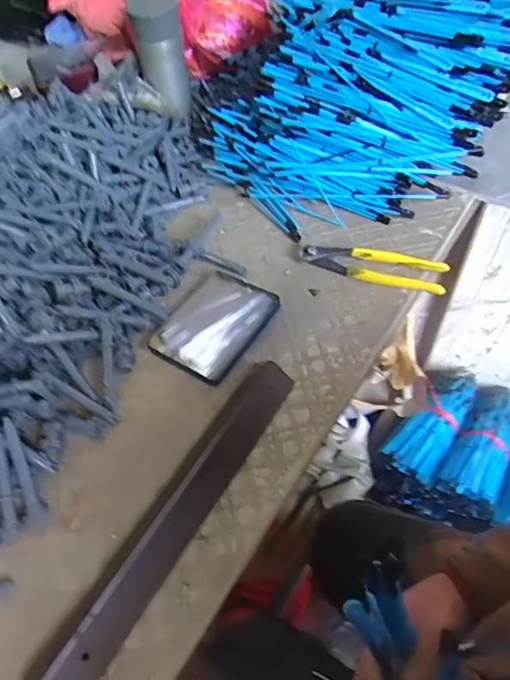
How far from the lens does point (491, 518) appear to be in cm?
95.3

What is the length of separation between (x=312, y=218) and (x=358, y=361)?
0.712 feet

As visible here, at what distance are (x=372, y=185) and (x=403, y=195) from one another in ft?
0.131

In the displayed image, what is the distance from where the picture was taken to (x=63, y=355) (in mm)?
495

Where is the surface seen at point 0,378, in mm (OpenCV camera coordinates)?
(-247, 37, 476)

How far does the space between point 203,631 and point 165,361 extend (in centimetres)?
24.9

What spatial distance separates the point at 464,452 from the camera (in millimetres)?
994

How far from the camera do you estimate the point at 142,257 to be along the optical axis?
1.949 feet

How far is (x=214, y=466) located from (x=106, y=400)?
0.436 feet

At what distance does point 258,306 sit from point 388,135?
0.264 metres

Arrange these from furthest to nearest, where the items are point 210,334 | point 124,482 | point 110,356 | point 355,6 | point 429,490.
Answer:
1. point 429,490
2. point 355,6
3. point 210,334
4. point 110,356
5. point 124,482

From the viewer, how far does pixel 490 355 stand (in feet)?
3.460

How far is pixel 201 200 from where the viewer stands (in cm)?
66.9

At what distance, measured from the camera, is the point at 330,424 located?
46.4cm

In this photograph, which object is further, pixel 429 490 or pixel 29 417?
pixel 429 490

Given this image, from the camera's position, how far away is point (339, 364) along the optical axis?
498 millimetres

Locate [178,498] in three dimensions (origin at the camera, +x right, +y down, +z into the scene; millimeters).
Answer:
(-66, 136, 423)

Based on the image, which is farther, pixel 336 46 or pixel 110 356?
pixel 336 46

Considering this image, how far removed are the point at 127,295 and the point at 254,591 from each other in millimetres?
738

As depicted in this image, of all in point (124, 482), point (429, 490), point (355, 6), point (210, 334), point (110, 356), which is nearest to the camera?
point (124, 482)

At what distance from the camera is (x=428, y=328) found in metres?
1.093

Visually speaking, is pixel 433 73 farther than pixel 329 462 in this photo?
No

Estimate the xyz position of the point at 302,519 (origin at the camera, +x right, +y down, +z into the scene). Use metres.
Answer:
(0.102, 0.383, 1.045)
